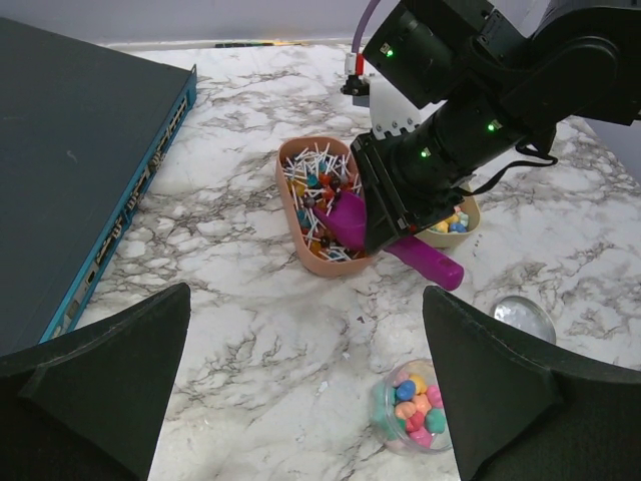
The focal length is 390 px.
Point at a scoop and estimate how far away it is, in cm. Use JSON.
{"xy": [346, 220], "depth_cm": 46.9}
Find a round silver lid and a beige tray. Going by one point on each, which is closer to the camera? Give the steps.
Round silver lid: at (517, 311), depth ≈ 49.9 cm
Beige tray: at (318, 266), depth ≈ 44.6 cm
Compare the depths: 44.6 < 49.9
Answer: beige tray
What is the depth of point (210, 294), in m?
0.431
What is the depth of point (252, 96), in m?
0.597
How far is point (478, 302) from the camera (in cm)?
49.5
